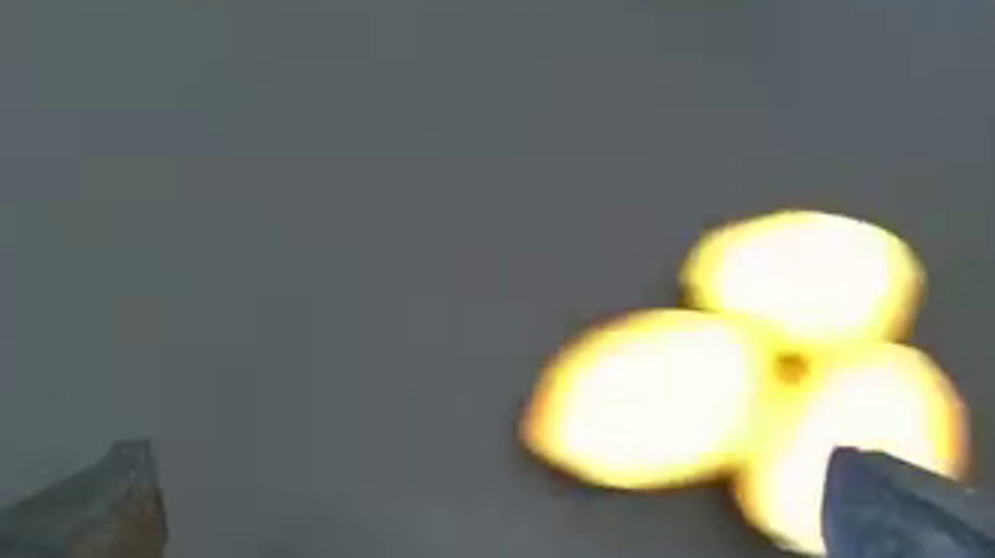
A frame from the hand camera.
**Question:** In the approach direction, what's the distance between the fingertips and the yellow lemon near [649, 396]?
a: 8 in
b: 5 in
c: 4 in
**Answer:** a

**Question:** Operator question: is the yellow lemon near [649, 396] on the right of the gripper?
a: Yes
b: No
**Answer:** a

